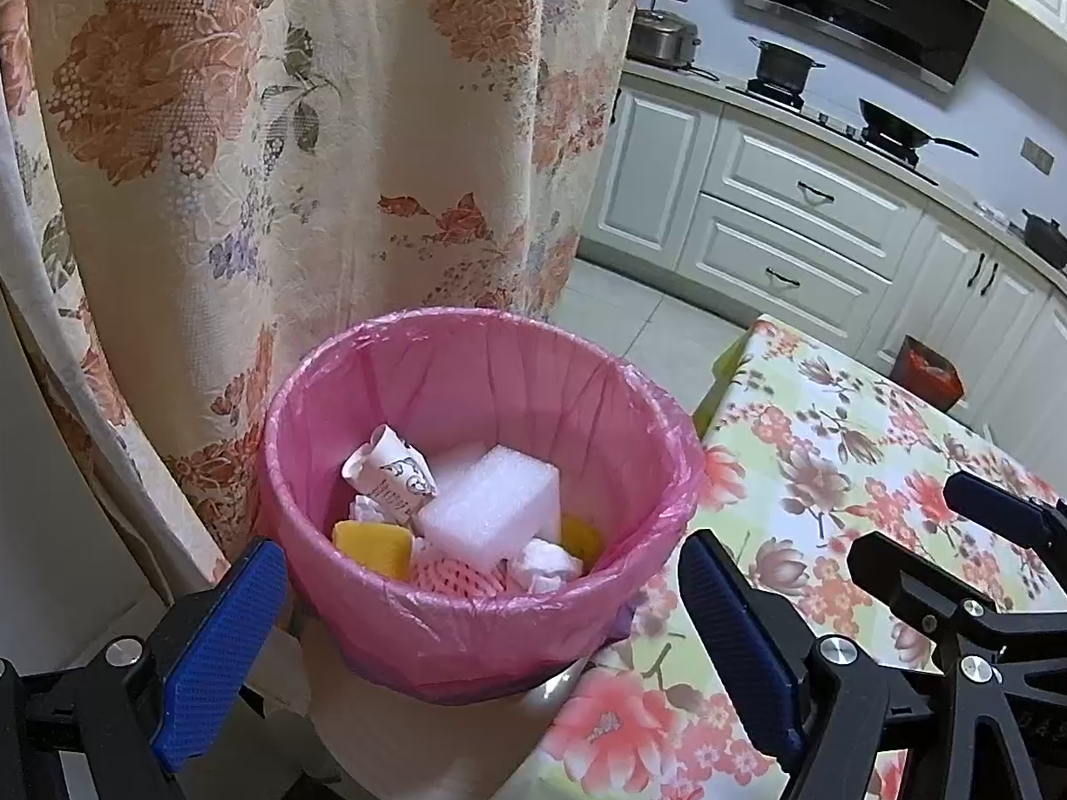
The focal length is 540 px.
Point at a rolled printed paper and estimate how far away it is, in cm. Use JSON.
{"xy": [392, 477], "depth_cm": 37.1}
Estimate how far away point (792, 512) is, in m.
0.371
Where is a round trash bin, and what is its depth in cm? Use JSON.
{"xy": [482, 633], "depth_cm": 21.3}
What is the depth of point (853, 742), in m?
0.051
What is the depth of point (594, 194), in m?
1.826
